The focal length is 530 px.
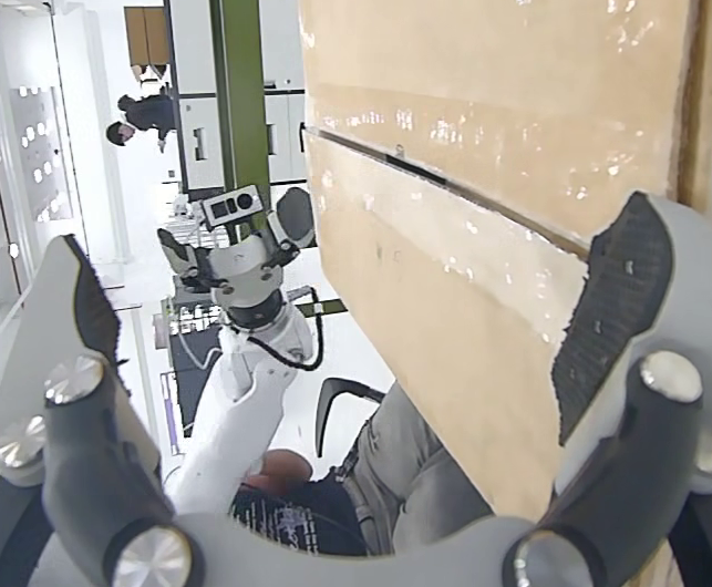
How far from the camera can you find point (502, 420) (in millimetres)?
183

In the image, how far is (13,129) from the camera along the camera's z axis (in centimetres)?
588.6

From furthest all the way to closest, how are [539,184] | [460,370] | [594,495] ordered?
[460,370]
[539,184]
[594,495]

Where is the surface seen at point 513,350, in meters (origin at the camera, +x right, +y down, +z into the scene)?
(0.047, 0.017, 0.166)

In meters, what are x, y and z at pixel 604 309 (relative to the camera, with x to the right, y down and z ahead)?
(0.040, 0.003, 0.086)

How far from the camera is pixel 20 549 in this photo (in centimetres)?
7.7

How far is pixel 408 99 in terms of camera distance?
0.651 feet

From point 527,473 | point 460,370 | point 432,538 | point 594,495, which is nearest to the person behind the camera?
point 594,495

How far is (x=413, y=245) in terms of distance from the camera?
227mm

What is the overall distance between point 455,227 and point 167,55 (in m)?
1.805

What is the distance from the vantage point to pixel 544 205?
0.438 feet

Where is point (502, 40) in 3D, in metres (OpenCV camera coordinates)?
(0.039, -0.068, 0.133)

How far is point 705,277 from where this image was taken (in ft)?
0.254

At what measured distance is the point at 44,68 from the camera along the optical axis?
18.899 ft

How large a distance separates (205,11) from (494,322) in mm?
1783

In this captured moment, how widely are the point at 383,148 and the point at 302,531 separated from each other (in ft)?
2.832

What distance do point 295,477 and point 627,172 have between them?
3.326ft

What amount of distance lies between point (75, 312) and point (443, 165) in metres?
0.128

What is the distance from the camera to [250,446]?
631 mm

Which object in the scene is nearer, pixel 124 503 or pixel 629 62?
pixel 124 503

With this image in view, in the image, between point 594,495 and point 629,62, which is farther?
point 629,62

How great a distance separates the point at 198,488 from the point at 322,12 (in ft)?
1.784
